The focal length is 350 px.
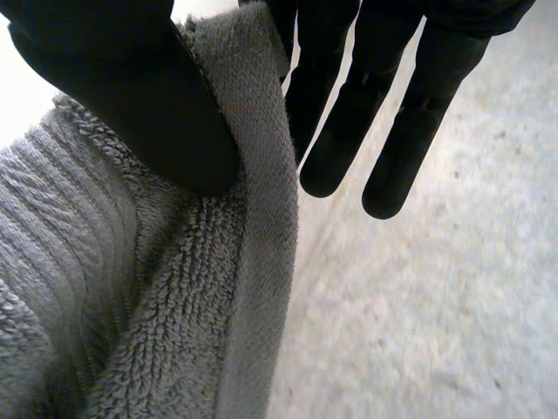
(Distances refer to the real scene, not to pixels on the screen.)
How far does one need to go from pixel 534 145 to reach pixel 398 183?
30.1cm

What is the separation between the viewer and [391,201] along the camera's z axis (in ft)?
0.391

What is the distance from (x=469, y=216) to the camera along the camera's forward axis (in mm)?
298

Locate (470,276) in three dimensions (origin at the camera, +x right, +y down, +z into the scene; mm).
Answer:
(155, 55, 271)

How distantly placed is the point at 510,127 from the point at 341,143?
311 mm

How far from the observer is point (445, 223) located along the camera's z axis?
297 mm

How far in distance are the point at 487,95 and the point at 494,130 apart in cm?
5.1

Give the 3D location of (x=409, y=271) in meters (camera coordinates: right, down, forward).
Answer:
(0.108, 0.052, 0.278)

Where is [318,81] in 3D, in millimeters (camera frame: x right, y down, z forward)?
(16, -46, 126)

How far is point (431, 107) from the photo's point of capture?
113 millimetres

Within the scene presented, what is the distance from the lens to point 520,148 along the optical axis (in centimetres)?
33.0

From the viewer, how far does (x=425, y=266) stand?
27.9 cm

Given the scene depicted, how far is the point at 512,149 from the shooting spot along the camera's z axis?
330 mm

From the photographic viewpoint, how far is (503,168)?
32.1 cm

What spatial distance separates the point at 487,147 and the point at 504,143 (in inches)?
0.69

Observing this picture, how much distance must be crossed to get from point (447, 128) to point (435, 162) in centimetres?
4.9

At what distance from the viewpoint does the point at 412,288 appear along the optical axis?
0.271 m
